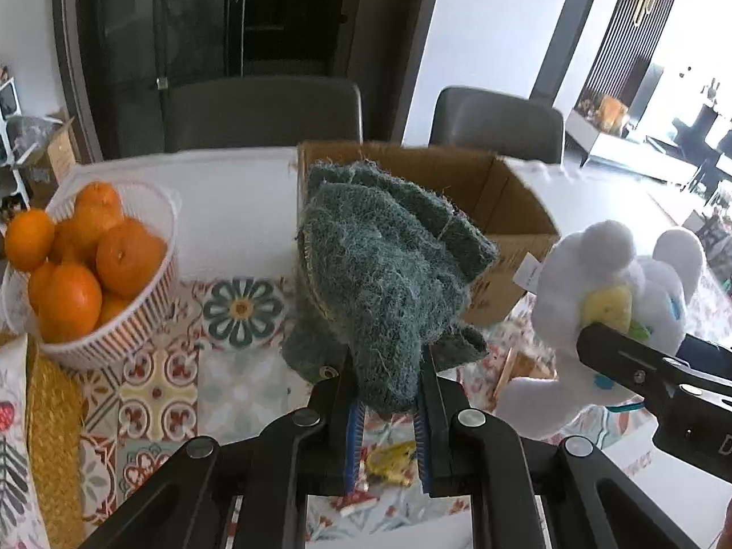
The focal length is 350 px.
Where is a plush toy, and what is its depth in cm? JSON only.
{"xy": [592, 278], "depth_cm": 13.1}
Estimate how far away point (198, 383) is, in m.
0.30
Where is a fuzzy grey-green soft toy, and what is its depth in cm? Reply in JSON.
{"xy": [390, 259], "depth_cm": 11.3}
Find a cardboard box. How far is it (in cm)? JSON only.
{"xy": [478, 182], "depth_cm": 41.8}
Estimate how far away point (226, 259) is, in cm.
40.7
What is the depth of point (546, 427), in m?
0.16
